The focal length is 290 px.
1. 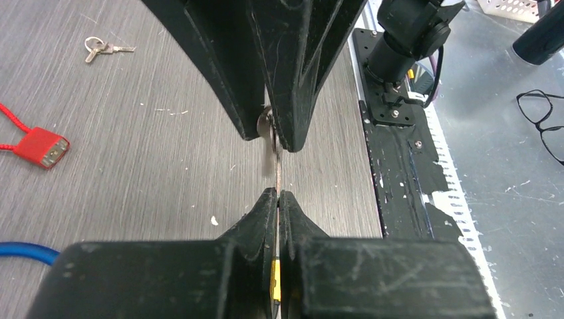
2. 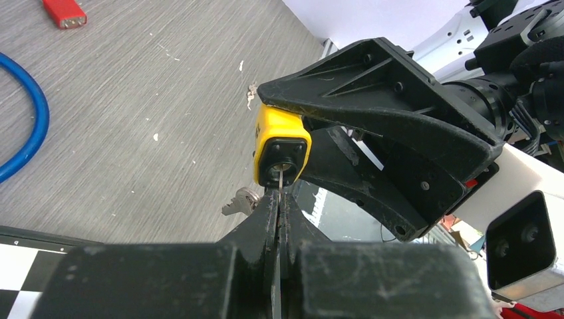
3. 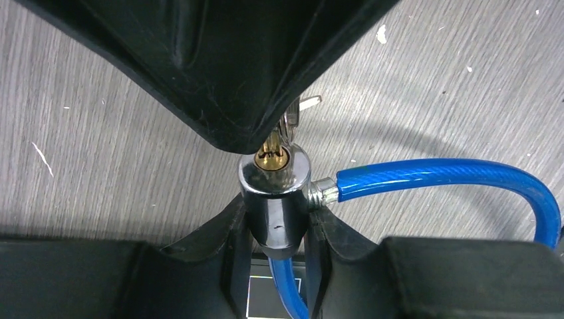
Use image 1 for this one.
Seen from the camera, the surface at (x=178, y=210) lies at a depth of 29.8 cm.
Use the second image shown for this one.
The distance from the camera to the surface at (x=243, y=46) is 57.1 cm.
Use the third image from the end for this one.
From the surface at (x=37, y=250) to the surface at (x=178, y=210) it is 11.9 cm.
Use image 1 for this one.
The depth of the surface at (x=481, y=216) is 37.2 cm.
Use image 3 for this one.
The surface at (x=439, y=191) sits 20.9 cm from the camera.
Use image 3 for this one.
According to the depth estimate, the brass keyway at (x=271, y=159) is 9.5 cm from the camera.
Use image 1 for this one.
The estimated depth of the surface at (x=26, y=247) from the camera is 24.5 cm.
